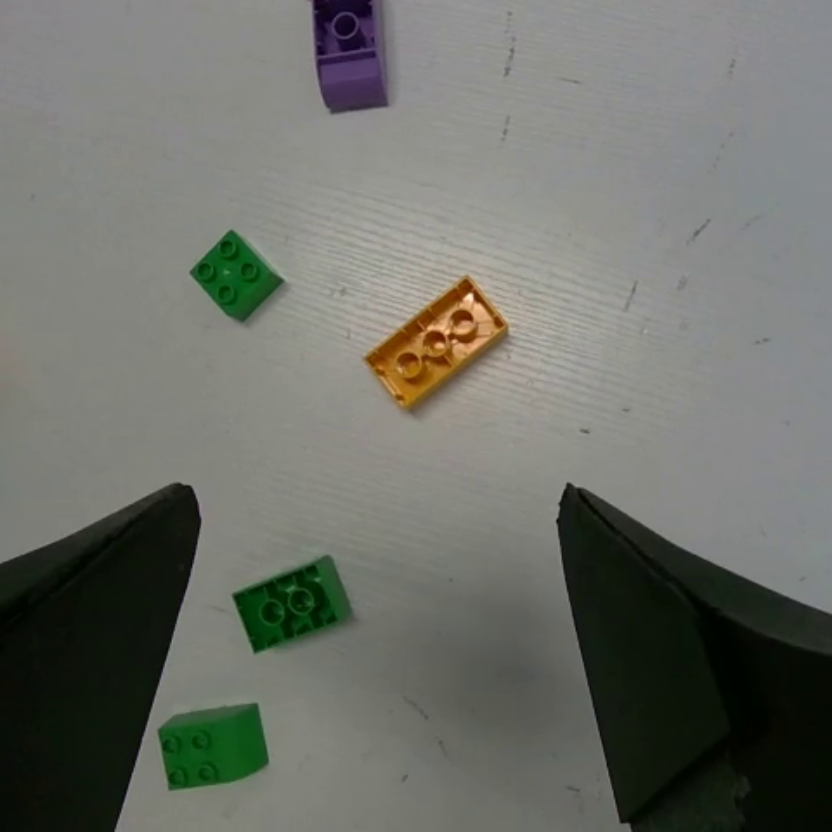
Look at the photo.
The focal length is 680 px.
(1) If the arm picks up objects in order from the right of the image to the left, which does it grab first, the purple lego at [364, 87] or the green square lego at [234, 276]?
Solution: the purple lego
(2) In image coordinates where x increases rightward, what sign, negative or positive, does the horizontal displacement from the green square lego at [234, 276] to the purple lego at [364, 87] have?
Solution: positive
